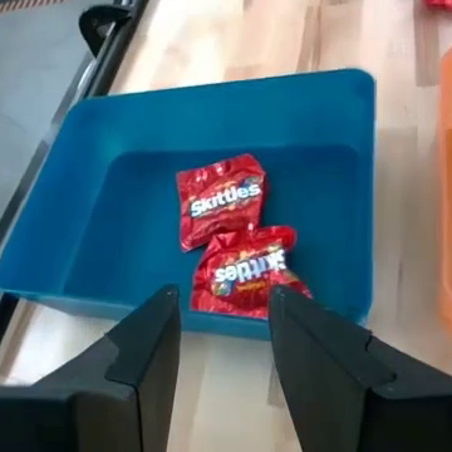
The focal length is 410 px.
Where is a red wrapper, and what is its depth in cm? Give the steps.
Pixel: (222, 186)
Opposite edges: (181, 212), (263, 189)
Size in the image = √((263 - 181)² + (212 - 189)²) = 85 px
Real size ≈ 7.0 cm
Distance = focal length · real size / size in the image = 410 · 7.0 / 85 = 33.8 cm
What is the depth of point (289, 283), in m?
0.27
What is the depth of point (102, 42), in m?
0.54
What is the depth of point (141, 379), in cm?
6.0
